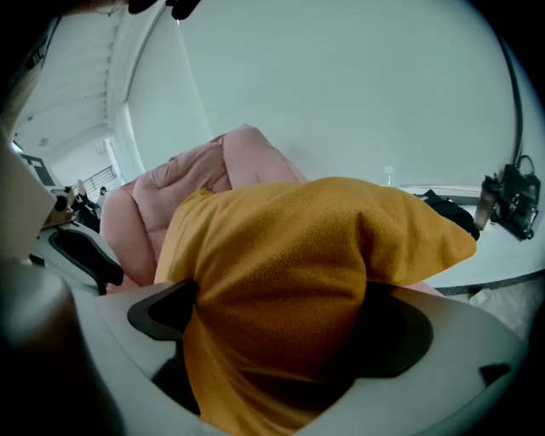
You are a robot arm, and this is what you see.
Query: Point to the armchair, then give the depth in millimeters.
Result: (248, 161), 325 millimeters
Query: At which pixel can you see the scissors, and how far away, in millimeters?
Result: The camera can't see the scissors from here.
